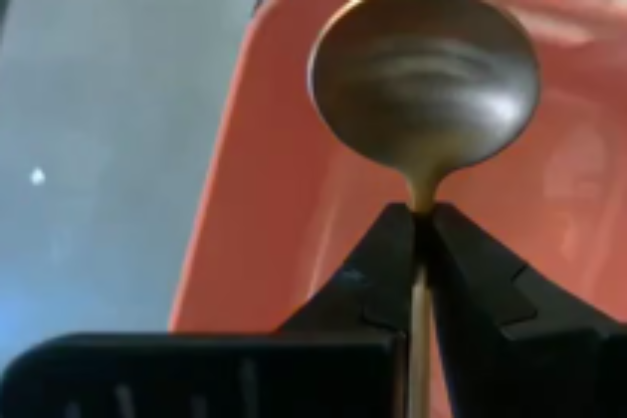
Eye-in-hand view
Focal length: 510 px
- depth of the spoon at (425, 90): 0.093 m
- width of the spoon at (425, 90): 0.039 m
